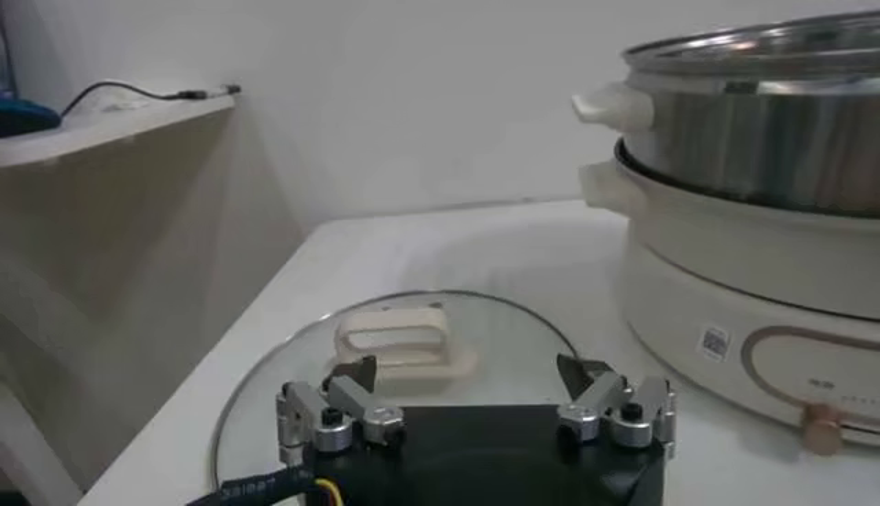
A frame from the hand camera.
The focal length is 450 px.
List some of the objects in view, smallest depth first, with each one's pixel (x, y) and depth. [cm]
stainless steel steamer pot: [785, 116]; 20.9 cm
white electric cooker: [744, 171]; 23.4 cm
glass lid: [446, 347]; 32.7 cm
glass lid: [846, 46]; 36.4 cm
white wall shelf: [77, 134]; 44.1 cm

